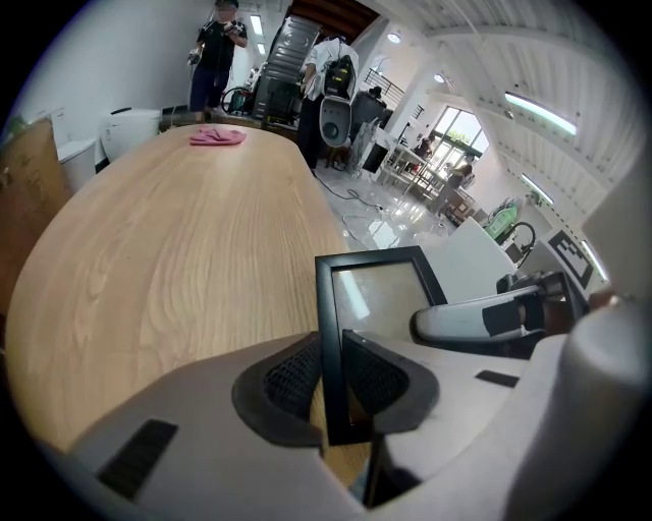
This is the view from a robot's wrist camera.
Distance (the surface at (235,141), the pink cloth at pixel (218,136)) (cm)	5
deeper of the pink cloth at pixel (218,136) and the surface at (393,142)	surface at (393,142)
depth to the surface at (308,264) (cm)	16
camera proximity the surface at (327,206) vs the surface at (385,229)	surface at (327,206)
the surface at (236,163) distance to camera (cm)	25
the surface at (235,141) camera range (cm)	32
spatial distance the surface at (327,206) to the surface at (236,163) (cm)	21
true distance the surface at (393,142) to the surface at (385,229) (cm)	153
